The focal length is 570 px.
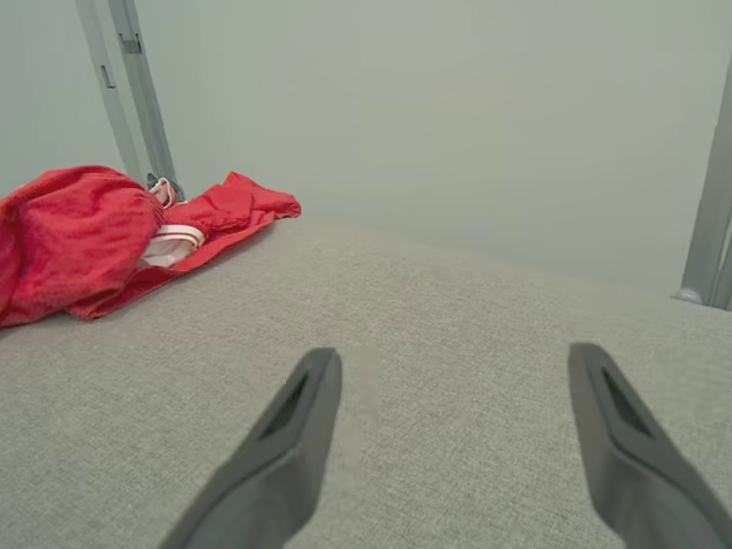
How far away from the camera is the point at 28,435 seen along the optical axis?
12.37 inches

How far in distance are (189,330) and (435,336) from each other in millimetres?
163

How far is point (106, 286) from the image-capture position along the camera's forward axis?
409mm

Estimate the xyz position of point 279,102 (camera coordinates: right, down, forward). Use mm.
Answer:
(-134, -273, 950)

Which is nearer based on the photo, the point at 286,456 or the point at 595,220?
the point at 286,456

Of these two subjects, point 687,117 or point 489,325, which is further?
point 687,117

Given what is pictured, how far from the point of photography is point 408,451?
0.871 ft

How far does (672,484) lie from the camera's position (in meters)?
0.07

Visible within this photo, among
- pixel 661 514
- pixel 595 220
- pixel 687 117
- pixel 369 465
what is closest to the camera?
pixel 661 514

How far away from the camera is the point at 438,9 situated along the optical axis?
0.73 m

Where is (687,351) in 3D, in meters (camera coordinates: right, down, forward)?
(0.193, 0.046, 0.320)

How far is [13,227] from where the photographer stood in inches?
16.35

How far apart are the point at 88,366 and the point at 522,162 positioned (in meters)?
0.56

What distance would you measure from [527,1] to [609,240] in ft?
0.98

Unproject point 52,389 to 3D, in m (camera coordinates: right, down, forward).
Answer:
(-0.181, 0.068, 0.347)

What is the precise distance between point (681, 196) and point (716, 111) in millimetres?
98

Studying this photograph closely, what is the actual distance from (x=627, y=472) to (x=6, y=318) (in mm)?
447

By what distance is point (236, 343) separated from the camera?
0.37 m

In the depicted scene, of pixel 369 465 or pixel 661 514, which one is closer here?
pixel 661 514

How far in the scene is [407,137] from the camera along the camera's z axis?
0.83 m

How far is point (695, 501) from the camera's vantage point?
66mm

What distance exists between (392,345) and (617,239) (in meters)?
0.46

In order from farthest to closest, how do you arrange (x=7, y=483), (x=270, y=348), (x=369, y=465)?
(x=270, y=348) → (x=7, y=483) → (x=369, y=465)
